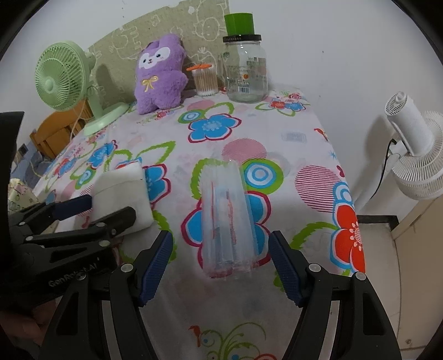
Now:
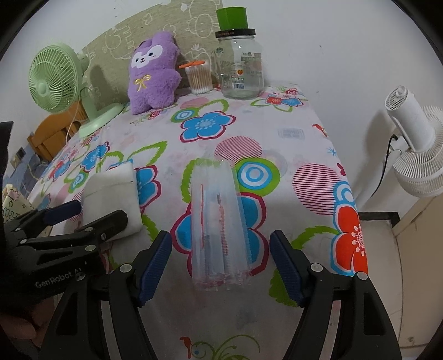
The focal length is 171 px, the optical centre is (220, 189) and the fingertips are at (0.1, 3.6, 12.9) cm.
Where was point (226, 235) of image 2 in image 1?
[235, 228]
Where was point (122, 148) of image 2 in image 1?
[130, 146]
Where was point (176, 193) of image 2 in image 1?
[186, 190]
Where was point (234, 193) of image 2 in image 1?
[241, 191]
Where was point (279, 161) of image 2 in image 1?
[283, 163]
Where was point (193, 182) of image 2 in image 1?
[203, 180]
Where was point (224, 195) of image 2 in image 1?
[232, 192]
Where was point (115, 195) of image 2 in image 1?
[125, 192]
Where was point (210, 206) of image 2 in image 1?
[220, 202]
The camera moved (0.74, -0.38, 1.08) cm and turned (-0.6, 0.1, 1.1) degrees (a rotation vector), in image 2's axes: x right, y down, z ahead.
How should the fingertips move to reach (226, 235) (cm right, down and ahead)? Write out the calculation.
Same point in image 1: (235, 228)
Lens distortion: small
Corrected for the turn = (235, 228) rotated by (0.6, -0.1, -1.1) degrees = (235, 226)
Disparity in x = 235 − 226 = 9 px, too small to triangulate
Depth ≈ 10.7 cm
Right of the camera = (x − centre x) × depth ÷ focal length = (226 − 220) × 10.7 ÷ 171 = 0.4 cm
Down from the camera = (y − centre y) × depth ÷ focal length = (235 − 189) × 10.7 ÷ 171 = 2.9 cm
From the fingertips = (right, down, depth) − fingertips = (0.4, 2.9, 10.7) − (0.1, 3.6, 12.9) = (0.3, -0.7, -2.2) cm
Would the fingertips close on that exact spot? maybe
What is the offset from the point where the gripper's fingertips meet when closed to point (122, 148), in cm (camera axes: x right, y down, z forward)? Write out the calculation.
Same point in image 1: (130, 146)
Lens distortion: too large to triangulate
Depth ≈ 24.8 cm
Right of the camera ≈ -16.4 cm
Down from the camera ≈ -7.0 cm
From the fingertips = (right, down, depth) − fingertips = (-16.4, -7.0, 24.8) − (0.1, 3.6, 12.9) = (-16.5, -10.6, 11.9) cm
Would the fingertips close on that exact spot? no
